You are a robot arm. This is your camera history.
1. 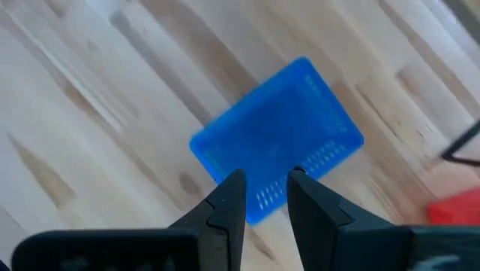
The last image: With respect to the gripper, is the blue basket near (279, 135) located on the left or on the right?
right

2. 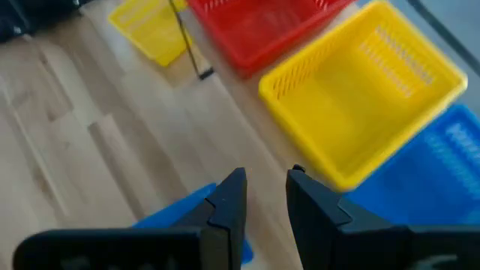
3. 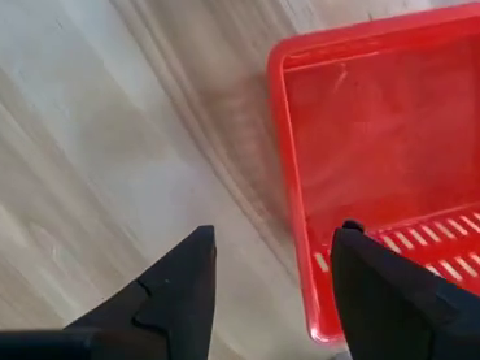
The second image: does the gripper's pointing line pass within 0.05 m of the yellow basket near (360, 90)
no

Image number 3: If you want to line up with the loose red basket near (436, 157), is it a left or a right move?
right

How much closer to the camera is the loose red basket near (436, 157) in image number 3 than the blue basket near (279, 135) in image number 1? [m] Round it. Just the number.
0.10

